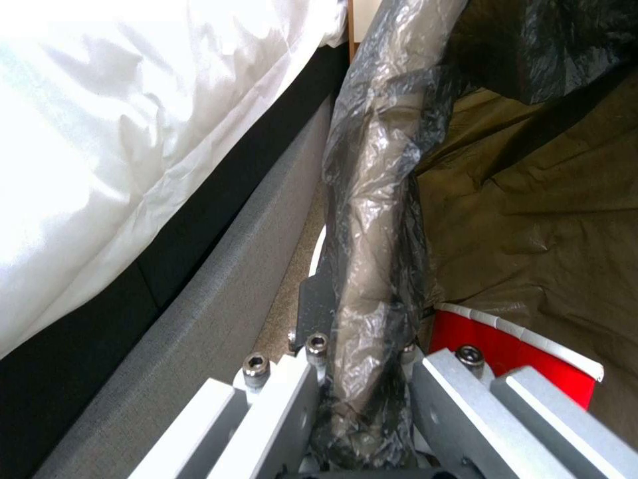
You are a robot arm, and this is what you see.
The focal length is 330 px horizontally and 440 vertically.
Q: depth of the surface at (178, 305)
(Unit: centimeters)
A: About 46.1 centimeters from the camera.
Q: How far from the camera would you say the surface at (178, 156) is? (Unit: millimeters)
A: It's 373 millimeters away.
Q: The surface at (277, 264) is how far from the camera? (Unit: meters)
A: Roughly 0.709 meters.
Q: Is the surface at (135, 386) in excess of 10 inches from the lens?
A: yes
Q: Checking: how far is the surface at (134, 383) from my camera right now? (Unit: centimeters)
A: Around 39.8 centimeters.
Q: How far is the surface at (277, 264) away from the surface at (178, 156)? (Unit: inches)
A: The distance is about 14.2 inches.
